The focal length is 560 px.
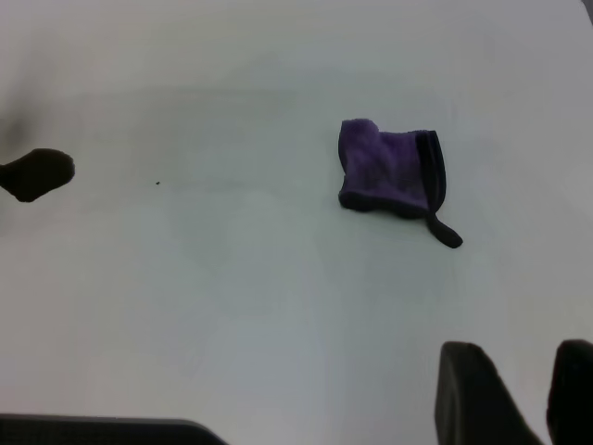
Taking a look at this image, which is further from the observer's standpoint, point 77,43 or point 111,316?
point 77,43

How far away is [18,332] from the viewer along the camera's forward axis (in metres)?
0.510

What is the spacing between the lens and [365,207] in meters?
0.561

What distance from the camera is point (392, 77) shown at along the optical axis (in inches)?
26.45

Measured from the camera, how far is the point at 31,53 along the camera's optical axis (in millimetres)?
717

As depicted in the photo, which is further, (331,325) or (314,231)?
(314,231)

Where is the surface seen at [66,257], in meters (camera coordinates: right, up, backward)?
(-0.219, -0.029, -0.552)

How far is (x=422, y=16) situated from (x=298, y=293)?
1.395 ft

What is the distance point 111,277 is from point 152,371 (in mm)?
105

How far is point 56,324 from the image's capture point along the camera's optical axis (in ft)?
1.681

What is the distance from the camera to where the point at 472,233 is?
0.550 meters

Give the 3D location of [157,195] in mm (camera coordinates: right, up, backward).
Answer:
(-140, 34, -589)

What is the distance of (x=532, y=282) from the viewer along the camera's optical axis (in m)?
0.519

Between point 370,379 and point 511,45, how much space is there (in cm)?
45.9

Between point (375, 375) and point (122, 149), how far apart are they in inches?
14.32

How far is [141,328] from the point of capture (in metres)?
0.507

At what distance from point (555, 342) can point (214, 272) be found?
1.011 feet

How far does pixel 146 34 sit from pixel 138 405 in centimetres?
47.6

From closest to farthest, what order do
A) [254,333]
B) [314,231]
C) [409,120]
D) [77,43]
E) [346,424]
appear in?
[346,424], [254,333], [314,231], [409,120], [77,43]

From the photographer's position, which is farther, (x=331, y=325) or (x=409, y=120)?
(x=409, y=120)

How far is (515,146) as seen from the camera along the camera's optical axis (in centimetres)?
60.7

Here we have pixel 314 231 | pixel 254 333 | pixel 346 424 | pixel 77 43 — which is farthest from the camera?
pixel 77 43

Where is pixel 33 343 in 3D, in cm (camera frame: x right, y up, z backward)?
(-22.8, -10.3, -50.3)
